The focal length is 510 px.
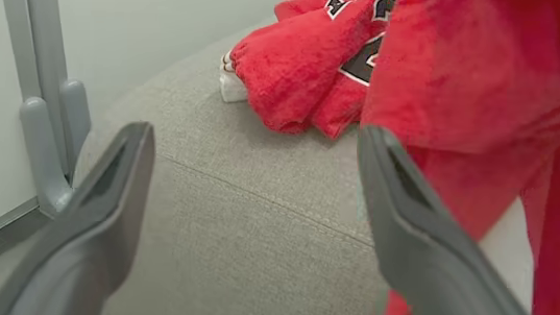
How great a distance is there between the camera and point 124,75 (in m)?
0.817

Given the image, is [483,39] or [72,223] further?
[483,39]

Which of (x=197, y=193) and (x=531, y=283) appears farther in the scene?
(x=197, y=193)

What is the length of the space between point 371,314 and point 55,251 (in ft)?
1.003

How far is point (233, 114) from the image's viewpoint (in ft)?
1.463

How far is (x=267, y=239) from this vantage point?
0.381 meters

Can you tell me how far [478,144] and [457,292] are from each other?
0.361 ft

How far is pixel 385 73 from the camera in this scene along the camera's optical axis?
18.8cm

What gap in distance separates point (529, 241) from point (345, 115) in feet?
0.707

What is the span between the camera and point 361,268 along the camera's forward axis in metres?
0.355

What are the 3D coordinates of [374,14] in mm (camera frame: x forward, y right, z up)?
(388, 73, 111)

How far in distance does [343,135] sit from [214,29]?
0.646 meters

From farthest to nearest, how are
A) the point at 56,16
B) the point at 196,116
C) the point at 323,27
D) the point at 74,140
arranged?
the point at 74,140 > the point at 56,16 > the point at 196,116 > the point at 323,27

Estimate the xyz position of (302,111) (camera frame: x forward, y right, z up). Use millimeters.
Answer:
(392, 18, 37)

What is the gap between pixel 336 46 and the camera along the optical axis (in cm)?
38.1

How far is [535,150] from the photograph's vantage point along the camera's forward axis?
183 mm

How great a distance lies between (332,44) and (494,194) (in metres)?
0.218

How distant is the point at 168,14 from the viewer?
859 mm

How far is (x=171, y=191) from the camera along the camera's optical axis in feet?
1.367

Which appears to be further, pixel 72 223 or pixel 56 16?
pixel 56 16

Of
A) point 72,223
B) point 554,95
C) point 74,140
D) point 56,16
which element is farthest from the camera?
point 74,140

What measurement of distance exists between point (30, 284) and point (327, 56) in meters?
0.334

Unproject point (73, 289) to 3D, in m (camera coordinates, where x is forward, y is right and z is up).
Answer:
(0.071, -0.029, -0.019)
